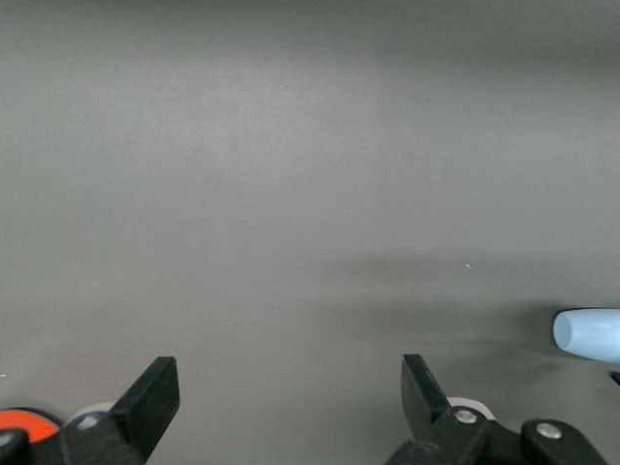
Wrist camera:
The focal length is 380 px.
- In the actual world, the spot at (x=349, y=116) is how far from the cup seen at (x=591, y=337)? A rough figure will do.
- Somewhere around 17 in.
- I want to know how far the spot at (x=189, y=40) is from the camera. A rough figure will do.
- Roughly 20 in.
- I need to know if the spot at (x=374, y=297) is closer than 9.6 in to the camera. (yes/no)
- no
